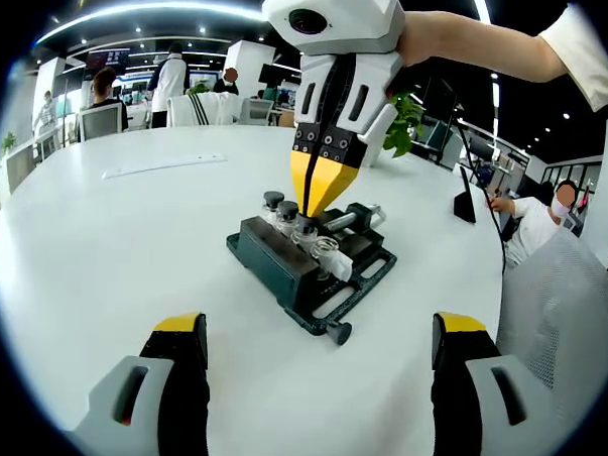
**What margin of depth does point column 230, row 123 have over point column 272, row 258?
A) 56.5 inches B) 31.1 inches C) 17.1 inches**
B

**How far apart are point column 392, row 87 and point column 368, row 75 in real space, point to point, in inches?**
0.7 inches

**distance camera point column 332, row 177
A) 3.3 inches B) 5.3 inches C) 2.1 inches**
B

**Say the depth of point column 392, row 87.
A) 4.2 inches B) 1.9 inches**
A

